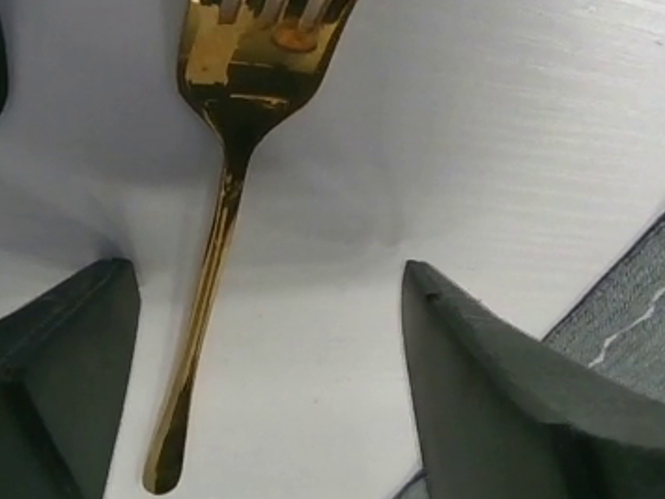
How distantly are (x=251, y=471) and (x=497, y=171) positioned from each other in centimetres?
14.4

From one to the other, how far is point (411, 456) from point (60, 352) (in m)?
0.178

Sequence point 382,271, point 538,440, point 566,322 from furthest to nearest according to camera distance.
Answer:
point 566,322 > point 382,271 > point 538,440

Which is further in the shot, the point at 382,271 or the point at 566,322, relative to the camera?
the point at 566,322

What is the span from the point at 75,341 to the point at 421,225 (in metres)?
0.076

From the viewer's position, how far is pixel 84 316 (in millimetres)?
112

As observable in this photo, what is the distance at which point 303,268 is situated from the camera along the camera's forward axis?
0.158m

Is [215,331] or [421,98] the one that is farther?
[215,331]

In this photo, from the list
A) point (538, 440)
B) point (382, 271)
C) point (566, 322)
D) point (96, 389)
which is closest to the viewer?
point (538, 440)

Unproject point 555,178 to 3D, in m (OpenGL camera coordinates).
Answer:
(0.045, 0.015, -0.150)

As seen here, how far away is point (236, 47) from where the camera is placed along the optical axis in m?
0.106

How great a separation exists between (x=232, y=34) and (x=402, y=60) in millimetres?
29

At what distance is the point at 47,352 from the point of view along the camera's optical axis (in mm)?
95

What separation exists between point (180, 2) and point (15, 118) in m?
0.034

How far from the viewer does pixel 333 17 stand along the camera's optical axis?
4.16 inches

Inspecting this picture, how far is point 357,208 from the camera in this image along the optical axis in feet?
0.478

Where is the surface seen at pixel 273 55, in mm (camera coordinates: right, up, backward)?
(-9, 29, -109)

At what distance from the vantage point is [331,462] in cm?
24.7

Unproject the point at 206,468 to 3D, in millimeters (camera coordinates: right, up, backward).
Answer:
(-40, -68, -234)

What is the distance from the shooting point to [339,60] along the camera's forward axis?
0.115m

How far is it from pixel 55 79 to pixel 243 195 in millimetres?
42

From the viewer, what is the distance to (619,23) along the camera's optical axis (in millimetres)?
120
